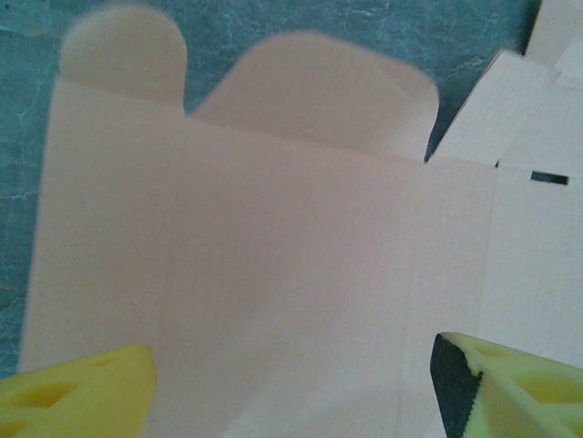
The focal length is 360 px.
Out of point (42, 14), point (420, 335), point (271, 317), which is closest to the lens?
point (42, 14)

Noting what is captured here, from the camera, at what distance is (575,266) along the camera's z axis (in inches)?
7.58

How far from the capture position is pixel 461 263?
168mm

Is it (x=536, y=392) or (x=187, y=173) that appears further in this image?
(x=187, y=173)

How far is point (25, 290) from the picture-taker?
4.53 inches

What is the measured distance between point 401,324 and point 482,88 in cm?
11.2

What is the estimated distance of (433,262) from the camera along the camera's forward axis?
163 millimetres

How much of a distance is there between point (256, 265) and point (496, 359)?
8.6cm

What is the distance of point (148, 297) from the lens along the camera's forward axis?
127 millimetres

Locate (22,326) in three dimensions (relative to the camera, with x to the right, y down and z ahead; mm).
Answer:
(-86, 35, 116)

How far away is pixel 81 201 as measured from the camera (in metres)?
0.117

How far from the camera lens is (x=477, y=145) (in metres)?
0.163

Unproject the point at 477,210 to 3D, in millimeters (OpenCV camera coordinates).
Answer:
(90, -4, 168)

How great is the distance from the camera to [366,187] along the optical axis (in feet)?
0.486

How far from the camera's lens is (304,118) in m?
0.137

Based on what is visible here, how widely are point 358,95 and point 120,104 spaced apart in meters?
0.088

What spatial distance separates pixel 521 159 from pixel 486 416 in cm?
14.6

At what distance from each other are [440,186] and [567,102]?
0.279ft

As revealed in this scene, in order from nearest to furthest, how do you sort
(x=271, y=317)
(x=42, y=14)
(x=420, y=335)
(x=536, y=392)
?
(x=536, y=392)
(x=42, y=14)
(x=271, y=317)
(x=420, y=335)

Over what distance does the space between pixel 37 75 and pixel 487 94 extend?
0.176 metres

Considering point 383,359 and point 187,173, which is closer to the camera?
point 187,173

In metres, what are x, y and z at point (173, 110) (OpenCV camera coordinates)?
(-0.039, -0.037, 0.122)

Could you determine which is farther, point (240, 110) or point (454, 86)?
point (454, 86)
